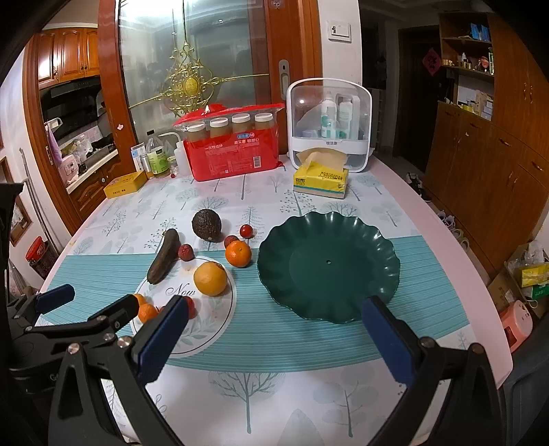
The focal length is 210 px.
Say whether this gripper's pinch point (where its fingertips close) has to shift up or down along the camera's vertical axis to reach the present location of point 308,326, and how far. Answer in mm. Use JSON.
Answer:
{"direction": "down", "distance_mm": 90}

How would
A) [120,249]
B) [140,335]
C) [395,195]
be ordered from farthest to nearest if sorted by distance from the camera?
[395,195]
[120,249]
[140,335]

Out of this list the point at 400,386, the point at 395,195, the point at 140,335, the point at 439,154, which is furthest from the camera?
the point at 439,154

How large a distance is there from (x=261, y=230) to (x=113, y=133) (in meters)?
0.87

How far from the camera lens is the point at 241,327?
276 millimetres

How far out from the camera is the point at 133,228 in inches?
18.79

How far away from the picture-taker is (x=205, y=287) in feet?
0.97

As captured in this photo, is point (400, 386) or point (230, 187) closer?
point (400, 386)

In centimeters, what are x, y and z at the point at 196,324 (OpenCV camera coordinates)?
(-11.9, 13.3, 28.0)

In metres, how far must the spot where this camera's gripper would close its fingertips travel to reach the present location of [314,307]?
0.17

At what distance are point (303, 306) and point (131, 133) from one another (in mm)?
929

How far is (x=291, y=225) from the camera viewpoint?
1.333 ft

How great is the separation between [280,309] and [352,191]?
388mm

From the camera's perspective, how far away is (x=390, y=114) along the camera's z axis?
2.39 m

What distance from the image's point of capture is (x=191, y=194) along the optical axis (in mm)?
583

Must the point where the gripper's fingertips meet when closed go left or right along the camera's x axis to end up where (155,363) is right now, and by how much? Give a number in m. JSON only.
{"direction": "left", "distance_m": 0.054}

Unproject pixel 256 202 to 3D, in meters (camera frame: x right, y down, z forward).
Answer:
(-0.047, -0.085, 0.519)

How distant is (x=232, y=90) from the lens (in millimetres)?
637

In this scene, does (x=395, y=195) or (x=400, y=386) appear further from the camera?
(x=395, y=195)

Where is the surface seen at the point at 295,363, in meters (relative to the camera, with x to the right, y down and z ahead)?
(0.026, 0.163, 0.232)

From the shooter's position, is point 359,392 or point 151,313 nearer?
point 359,392

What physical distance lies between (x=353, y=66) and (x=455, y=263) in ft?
2.37

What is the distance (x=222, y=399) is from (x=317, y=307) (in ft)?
0.60

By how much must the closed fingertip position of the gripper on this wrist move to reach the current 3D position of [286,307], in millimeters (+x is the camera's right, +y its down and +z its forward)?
(14, 60, 141)

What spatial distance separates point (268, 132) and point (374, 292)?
51.3cm

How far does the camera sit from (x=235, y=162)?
61.4 cm

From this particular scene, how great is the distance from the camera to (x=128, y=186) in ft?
2.09
